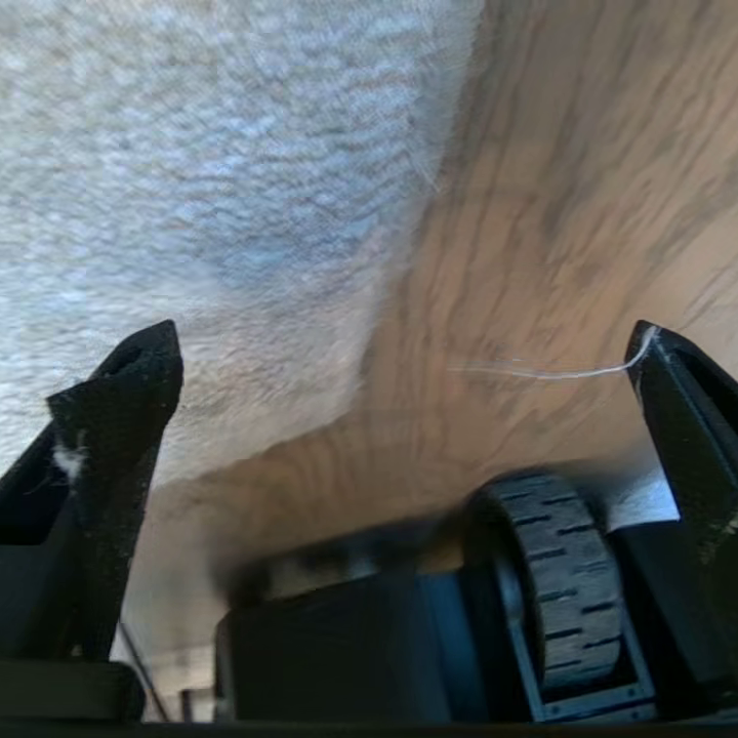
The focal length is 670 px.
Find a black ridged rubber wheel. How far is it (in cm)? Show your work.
Position in the image: (569, 575)
Endpoints: (534, 473), (595, 680)
Size in the image = √((595 − 534)² + (680 − 473)²) = 216 px
Actual size ≈ 13.2 cm
Depth = focal length × actual size ÷ size in the image = 670 × 13.2 ÷ 216 = 40.9 cm
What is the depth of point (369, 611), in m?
0.496
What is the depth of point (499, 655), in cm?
44.3
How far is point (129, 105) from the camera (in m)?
0.140
